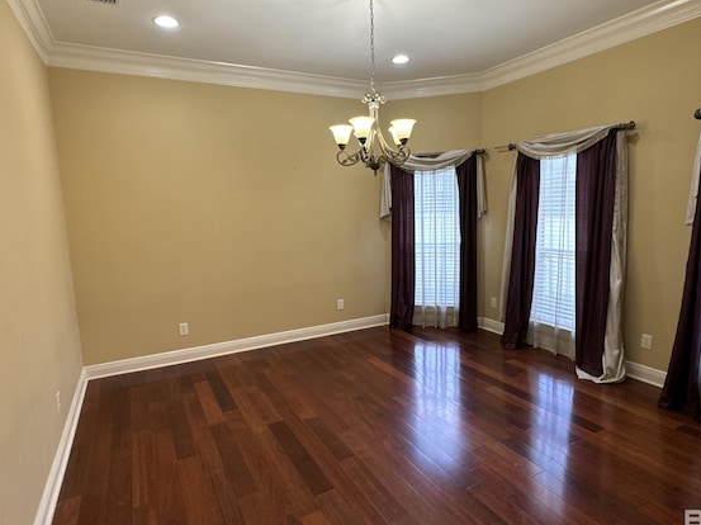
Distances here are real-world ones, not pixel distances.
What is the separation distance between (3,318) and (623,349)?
4.09 meters

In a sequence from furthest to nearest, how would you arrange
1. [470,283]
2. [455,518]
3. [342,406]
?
[470,283], [342,406], [455,518]

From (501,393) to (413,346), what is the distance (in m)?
1.26

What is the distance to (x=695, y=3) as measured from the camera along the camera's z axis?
9.10 feet

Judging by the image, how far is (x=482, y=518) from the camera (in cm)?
200

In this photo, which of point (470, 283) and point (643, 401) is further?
point (470, 283)

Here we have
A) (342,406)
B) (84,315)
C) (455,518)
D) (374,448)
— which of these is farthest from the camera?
(84,315)

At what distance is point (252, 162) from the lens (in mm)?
4340

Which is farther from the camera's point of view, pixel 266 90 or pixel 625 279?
pixel 266 90

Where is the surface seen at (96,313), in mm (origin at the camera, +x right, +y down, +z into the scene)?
(-2253, 457, 3836)

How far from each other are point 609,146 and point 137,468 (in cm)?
404

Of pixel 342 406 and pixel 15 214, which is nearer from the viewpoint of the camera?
pixel 15 214

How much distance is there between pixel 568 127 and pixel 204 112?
337 cm

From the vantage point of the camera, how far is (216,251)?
13.9ft

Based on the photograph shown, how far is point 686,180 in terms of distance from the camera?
298 centimetres

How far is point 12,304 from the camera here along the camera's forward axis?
2.00 m

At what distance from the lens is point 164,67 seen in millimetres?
3862

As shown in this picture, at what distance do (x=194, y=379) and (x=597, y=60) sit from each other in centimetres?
439

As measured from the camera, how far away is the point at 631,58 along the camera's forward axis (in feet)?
10.6

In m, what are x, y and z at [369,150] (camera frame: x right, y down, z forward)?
(0.13, -0.78, 2.93)

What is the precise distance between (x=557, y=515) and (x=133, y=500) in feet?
7.00

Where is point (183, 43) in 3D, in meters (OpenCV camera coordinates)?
(-1.38, -1.80, 3.52)

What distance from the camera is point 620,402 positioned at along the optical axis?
306cm
